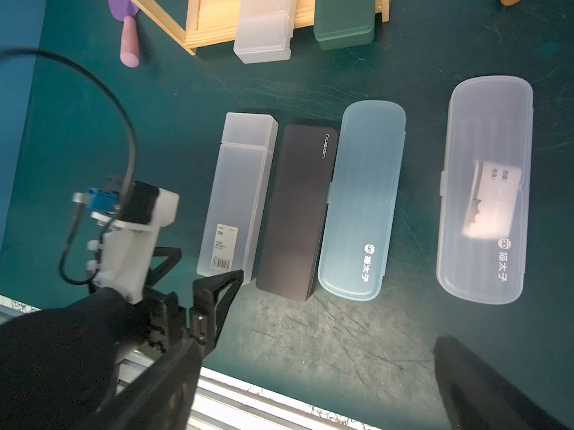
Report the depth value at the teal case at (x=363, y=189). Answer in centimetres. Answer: 29.6 centimetres.
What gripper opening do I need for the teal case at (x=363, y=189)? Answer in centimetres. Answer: 7.6 centimetres.
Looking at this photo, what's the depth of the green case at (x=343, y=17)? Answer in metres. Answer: 0.292 metres.
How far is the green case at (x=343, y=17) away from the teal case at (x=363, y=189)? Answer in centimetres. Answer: 18.5 centimetres.
